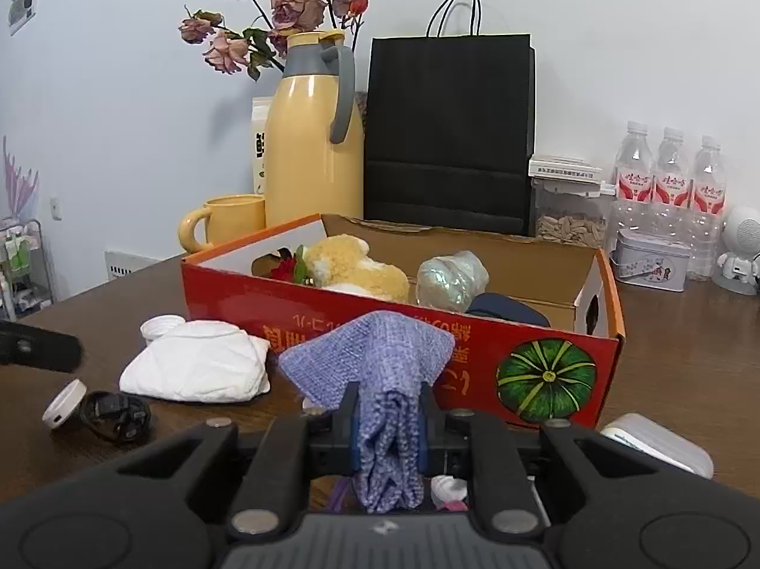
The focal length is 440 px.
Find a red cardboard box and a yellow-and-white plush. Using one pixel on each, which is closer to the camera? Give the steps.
Red cardboard box: at (520, 372), depth ≈ 24.6 cm
Yellow-and-white plush: at (338, 262), depth ≈ 36.3 cm
Compare the depths: 24.6 < 36.3
Closer to the camera: red cardboard box
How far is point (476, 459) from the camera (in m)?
0.075
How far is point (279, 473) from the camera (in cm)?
6.9
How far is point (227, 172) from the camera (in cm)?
86.6
